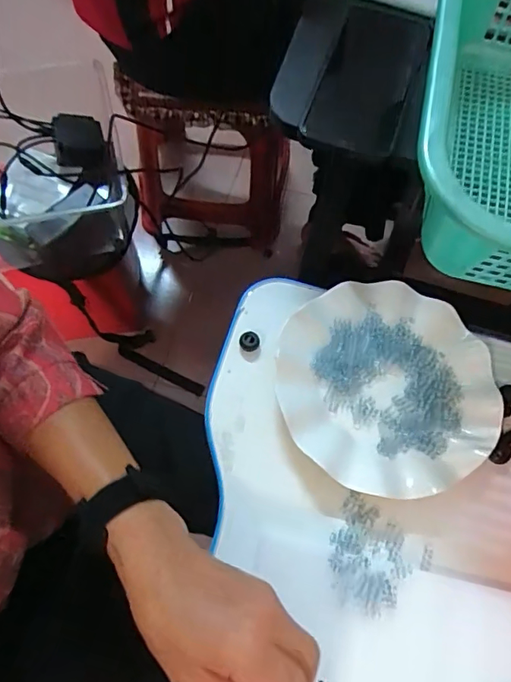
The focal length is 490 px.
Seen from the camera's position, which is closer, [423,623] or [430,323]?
[423,623]

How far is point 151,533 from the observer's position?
0.313m

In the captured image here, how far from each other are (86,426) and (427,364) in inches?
11.20

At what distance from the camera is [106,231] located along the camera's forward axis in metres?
0.862

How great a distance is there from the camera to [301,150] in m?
1.217

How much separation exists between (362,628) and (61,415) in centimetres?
26.5

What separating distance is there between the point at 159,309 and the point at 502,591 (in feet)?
3.483

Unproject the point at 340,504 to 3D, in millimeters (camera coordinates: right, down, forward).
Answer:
(68, 130, 395)

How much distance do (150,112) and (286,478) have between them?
29.94 inches

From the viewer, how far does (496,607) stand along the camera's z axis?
365 millimetres

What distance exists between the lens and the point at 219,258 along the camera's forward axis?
1290 millimetres

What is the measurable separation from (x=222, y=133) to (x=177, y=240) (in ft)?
1.132

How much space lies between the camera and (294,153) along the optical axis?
122.8 cm

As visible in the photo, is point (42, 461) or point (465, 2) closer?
point (42, 461)

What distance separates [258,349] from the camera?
44.2 centimetres

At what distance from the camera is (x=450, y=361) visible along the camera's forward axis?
43.2 centimetres

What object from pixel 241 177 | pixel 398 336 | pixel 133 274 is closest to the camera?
pixel 398 336

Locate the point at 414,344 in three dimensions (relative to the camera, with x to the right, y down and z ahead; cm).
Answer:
(14.2, 0.3, 44.2)

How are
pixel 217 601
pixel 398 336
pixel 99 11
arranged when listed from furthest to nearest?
pixel 99 11 → pixel 398 336 → pixel 217 601

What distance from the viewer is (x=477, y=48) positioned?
43.8cm

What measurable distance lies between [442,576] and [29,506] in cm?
36.4

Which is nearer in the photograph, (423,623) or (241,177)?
(423,623)

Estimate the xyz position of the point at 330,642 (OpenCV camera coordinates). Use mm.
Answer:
(54, 216, 354)
